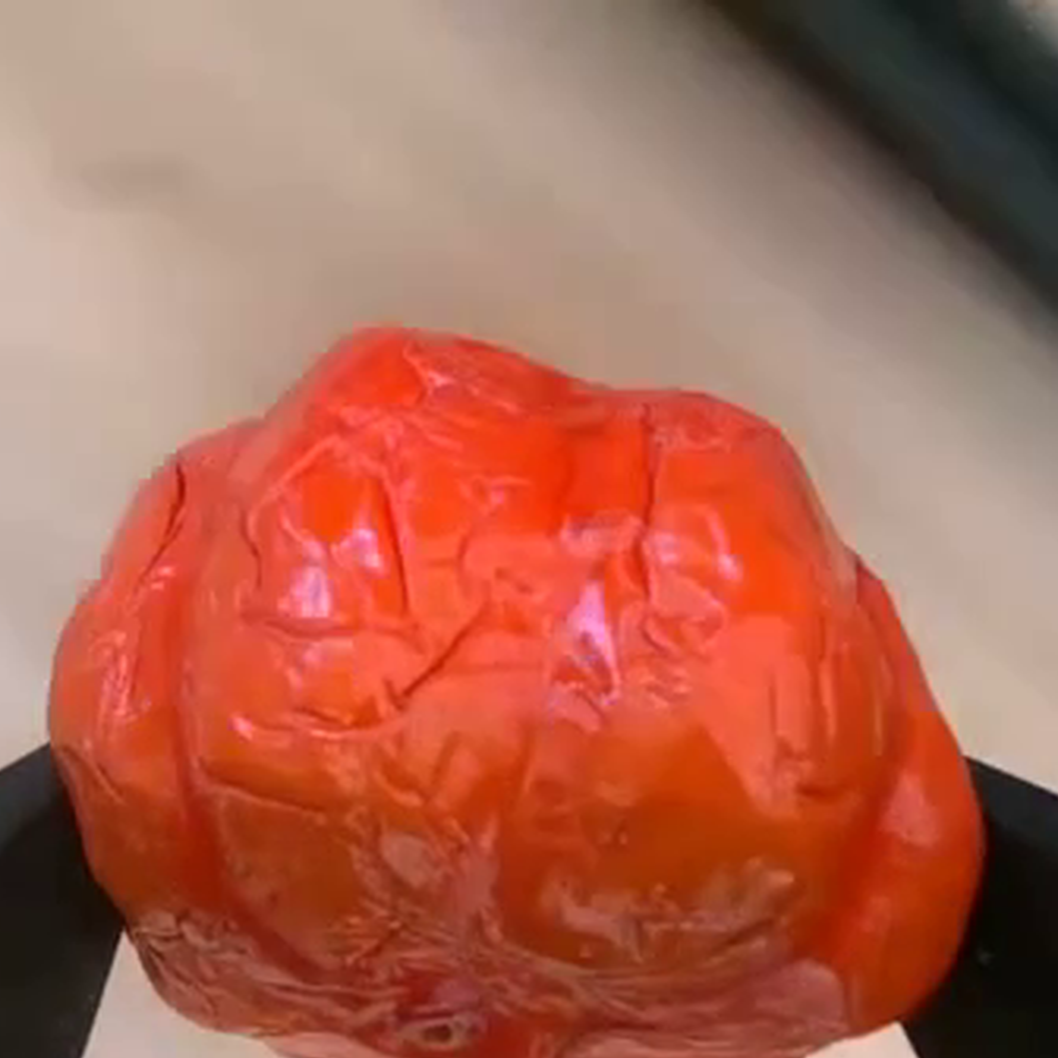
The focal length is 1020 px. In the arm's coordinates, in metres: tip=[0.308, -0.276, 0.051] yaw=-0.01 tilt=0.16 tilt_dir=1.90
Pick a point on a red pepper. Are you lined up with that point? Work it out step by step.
Red pepper: pixel (495, 725)
Spot straight below the gripper: (493, 749)
Gap right in the image ≈ -0.002 m
Gap up in the image ≈ 0.018 m
Image right, in the arm's axes = (cos(yaw), sin(yaw)) = (cos(-0.01), sin(-0.01)) = (1.000, -0.010)
Image up, in the arm's axes = (-sin(yaw), cos(yaw)) = (0.010, 1.000)
Move = gap right * image right + gap up * image up = -0.002 * (1.000, -0.010) + 0.018 * (0.010, 1.000) = (-0.002, 0.018) m
New position = tip + move = (0.308, -0.276) + (-0.002, 0.018) = (0.306, -0.258) m
Distance to move = sqrt((-0.002)^2 + 0.018^2) = 0.018 m
Lined up (within 0.02 m)? 0.018 < 0.02, so yes
